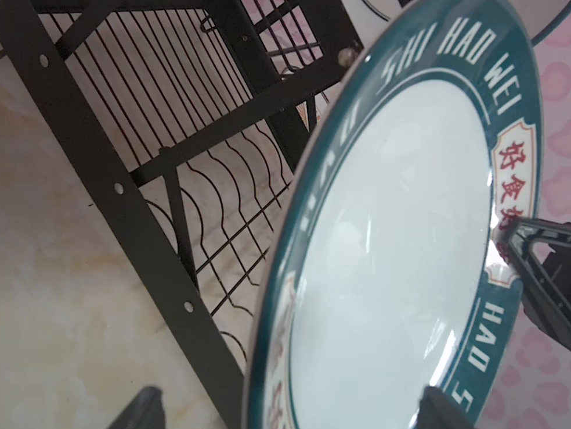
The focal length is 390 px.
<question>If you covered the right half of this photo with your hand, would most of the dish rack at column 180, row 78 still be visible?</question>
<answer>yes</answer>
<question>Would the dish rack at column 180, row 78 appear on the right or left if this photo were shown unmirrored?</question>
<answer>left</answer>
